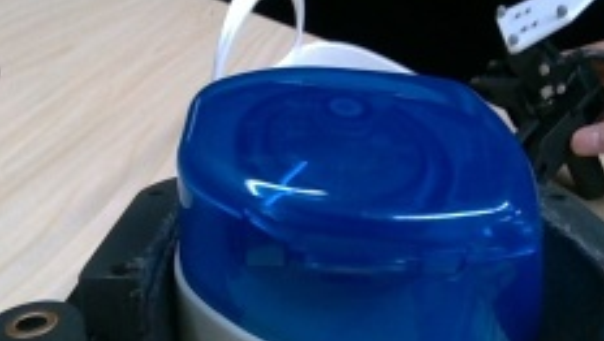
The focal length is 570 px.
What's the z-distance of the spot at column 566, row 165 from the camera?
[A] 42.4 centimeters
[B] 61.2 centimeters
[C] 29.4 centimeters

[A]

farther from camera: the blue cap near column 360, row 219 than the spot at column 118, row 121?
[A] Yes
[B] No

[B]

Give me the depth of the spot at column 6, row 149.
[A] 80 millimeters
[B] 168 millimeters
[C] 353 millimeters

[C]

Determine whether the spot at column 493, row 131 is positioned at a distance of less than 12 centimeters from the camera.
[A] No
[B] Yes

[B]

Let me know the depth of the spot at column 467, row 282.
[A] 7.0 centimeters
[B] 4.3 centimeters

[A]

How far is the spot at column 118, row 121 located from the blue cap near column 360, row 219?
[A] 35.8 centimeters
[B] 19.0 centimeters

[A]

